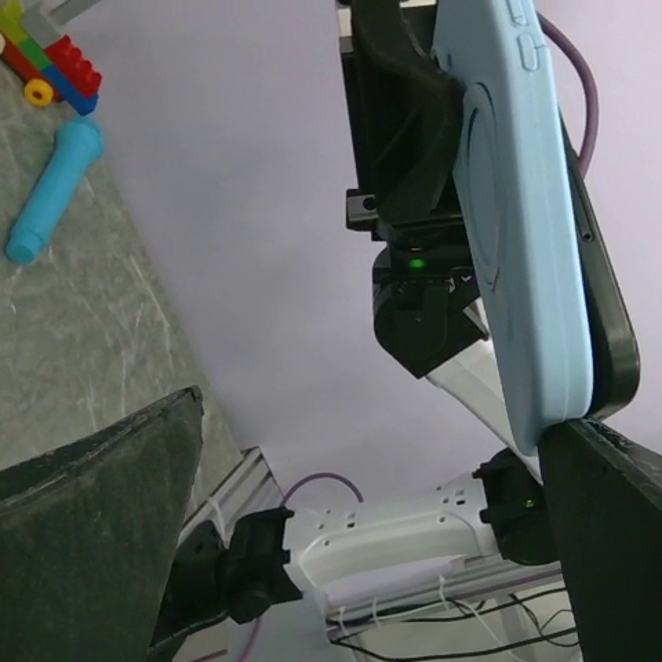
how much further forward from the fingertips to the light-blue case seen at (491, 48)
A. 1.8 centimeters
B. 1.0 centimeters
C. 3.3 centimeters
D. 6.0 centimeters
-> D. 6.0 centimeters
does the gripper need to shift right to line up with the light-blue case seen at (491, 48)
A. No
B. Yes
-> B. Yes
